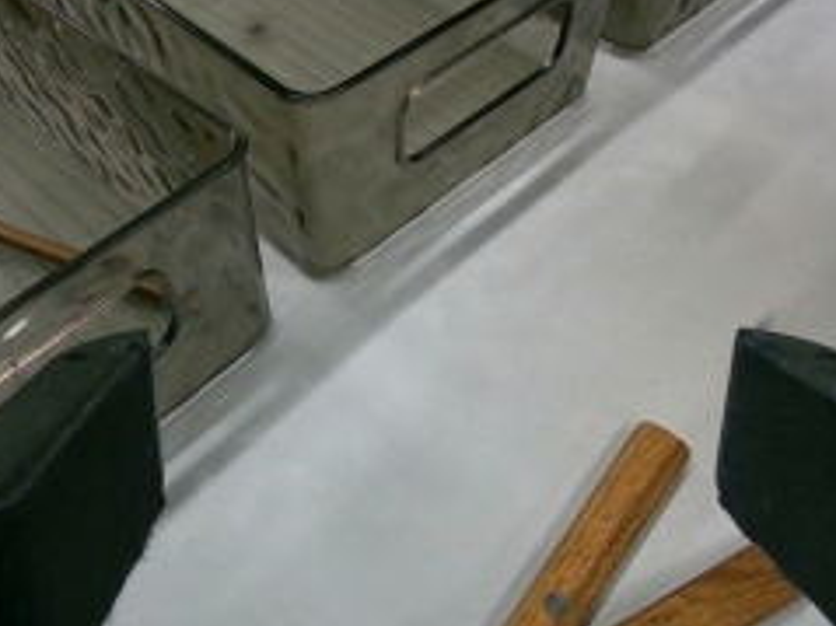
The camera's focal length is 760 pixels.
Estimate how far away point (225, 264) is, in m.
0.20
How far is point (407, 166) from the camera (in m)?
0.24
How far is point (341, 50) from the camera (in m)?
0.33
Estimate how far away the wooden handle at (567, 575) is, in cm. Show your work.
True span ≈ 1.6 cm
Endpoints: (545, 561), (601, 598)
Span in the image = √((601 − 545)² + (598 − 561)²) = 67 px
Distance = focal length × true span / span in the image = 760 × 1.6 / 67 = 18.1 cm
